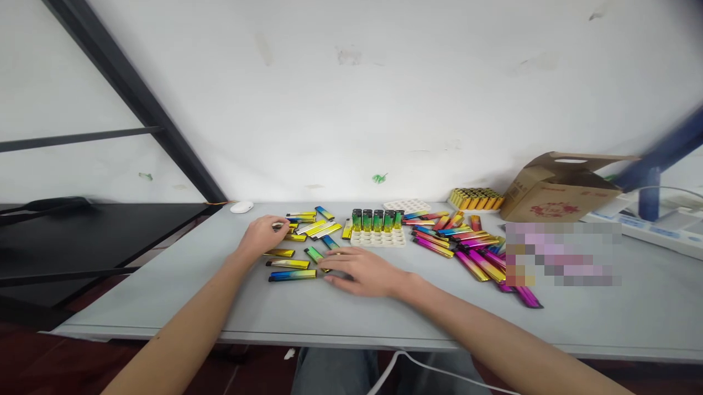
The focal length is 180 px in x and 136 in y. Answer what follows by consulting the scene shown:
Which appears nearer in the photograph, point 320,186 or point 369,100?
point 369,100

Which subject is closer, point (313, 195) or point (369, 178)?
point (369, 178)

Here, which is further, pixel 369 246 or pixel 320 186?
pixel 320 186

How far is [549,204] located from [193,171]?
894 mm

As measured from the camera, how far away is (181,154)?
1.494ft

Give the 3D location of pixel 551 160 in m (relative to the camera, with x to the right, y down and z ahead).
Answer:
(0.445, -0.109, 0.382)

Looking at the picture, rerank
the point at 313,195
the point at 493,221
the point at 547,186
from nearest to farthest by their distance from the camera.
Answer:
the point at 547,186
the point at 493,221
the point at 313,195

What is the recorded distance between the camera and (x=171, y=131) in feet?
1.374

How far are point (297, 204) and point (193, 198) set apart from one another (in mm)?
353

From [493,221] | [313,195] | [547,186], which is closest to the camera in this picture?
[547,186]

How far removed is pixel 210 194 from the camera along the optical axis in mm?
544

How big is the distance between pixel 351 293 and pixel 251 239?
21.6cm

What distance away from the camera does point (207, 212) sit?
1.795 feet

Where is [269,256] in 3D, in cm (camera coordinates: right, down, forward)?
(-16.9, 16.1, 36.7)

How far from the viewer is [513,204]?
42.3 cm

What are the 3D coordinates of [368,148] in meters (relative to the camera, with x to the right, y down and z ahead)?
(0.044, -0.168, 0.451)

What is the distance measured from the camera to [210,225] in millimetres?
468

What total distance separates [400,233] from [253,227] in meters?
0.311

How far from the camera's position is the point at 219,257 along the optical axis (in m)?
0.356

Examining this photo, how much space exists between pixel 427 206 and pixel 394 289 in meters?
0.330

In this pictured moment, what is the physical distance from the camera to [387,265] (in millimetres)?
281

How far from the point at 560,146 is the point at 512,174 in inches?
5.58

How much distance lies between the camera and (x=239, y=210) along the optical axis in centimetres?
51.1
